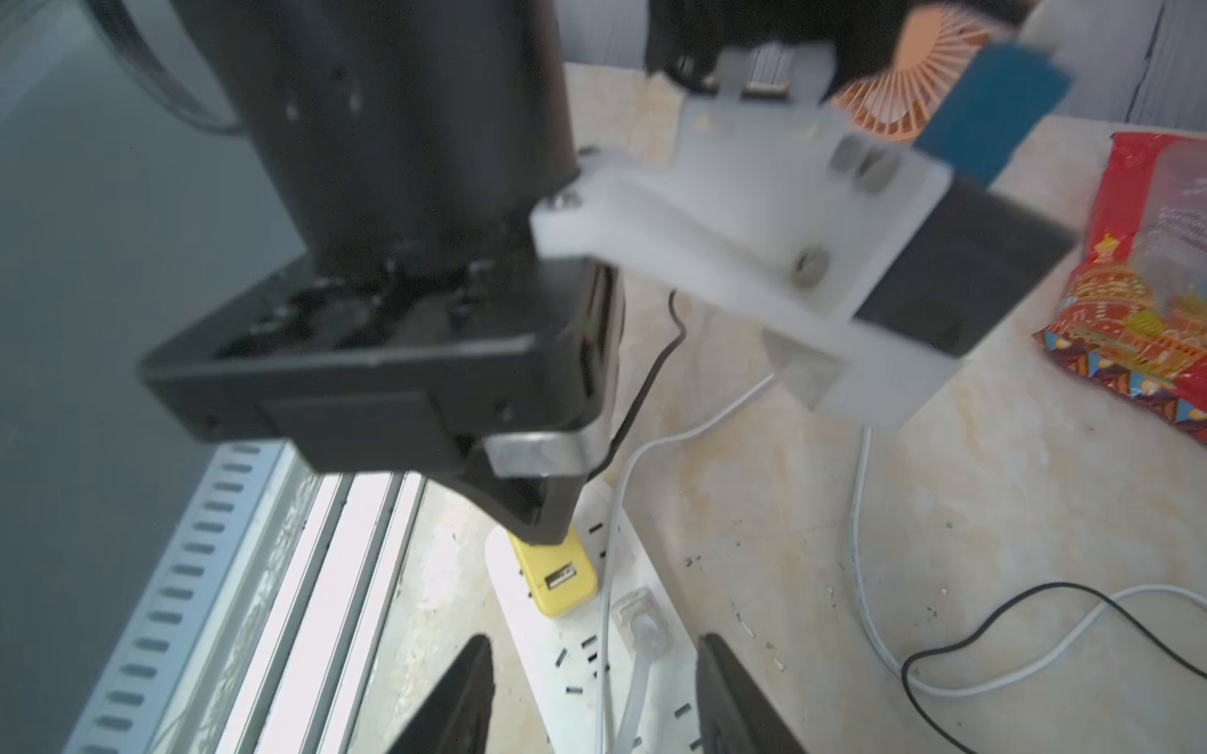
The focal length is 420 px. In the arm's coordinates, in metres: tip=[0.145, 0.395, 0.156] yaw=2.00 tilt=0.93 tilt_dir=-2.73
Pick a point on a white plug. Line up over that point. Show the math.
White plug: pixel (644, 617)
Where the gripper would land: (592, 628)
Gap right in the image: about 0.026 m
Gap up in the image: about 0.004 m
Image right, in the arm's axes = (cos(yaw), sin(yaw)) = (cos(2.00), sin(2.00)) = (-0.416, 0.909)
Image up, in the arm's axes = (-sin(yaw), cos(yaw)) = (-0.909, -0.416)
Move = gap right * image right + gap up * image up = 0.026 * (-0.416, 0.909) + 0.004 * (-0.909, -0.416) = (-0.014, 0.022) m
Target = tip + move = (0.145, 0.395) + (-0.014, 0.022) = (0.131, 0.417) m
Distance to move = sqrt((-0.014)^2 + 0.022^2) = 0.026 m
Lined up already (within 0.02 m)? 0.026 >= 0.02, so no
